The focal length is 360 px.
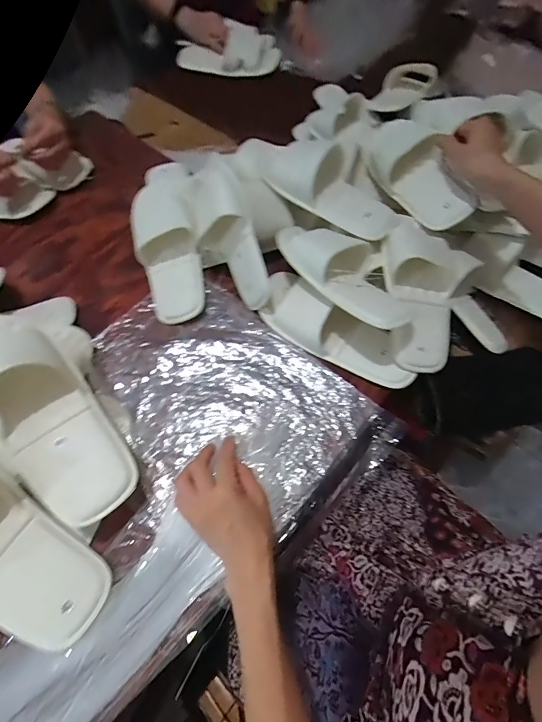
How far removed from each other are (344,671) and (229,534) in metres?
0.201

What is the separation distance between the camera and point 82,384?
0.422m

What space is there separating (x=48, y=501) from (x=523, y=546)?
0.438m

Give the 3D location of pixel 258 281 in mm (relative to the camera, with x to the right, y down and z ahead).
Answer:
(-18, -115, 512)

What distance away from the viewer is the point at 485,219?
0.548 m

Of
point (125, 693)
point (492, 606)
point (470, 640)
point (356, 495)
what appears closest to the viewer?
point (470, 640)

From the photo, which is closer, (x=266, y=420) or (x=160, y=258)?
(x=266, y=420)

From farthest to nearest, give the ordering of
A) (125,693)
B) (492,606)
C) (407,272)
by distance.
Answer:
(407,272)
(125,693)
(492,606)

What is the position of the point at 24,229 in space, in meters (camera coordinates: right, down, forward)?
(-0.458, -0.244, 0.662)

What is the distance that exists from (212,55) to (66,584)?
1326mm

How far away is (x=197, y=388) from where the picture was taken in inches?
19.34

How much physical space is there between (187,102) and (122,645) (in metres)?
1.136

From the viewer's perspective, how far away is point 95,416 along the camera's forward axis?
1.357 feet

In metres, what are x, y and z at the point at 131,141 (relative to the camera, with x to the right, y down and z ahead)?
(-0.297, -0.468, 0.758)

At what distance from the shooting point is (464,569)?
12.47 inches

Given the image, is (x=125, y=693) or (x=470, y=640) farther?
(x=125, y=693)

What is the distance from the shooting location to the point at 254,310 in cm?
54.3

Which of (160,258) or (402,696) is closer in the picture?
(402,696)

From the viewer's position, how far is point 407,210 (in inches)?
22.00

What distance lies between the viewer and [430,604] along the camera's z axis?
0.996ft

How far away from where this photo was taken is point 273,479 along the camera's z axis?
0.420 m

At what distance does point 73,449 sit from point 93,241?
0.421 metres

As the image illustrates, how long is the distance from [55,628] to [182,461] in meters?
0.194
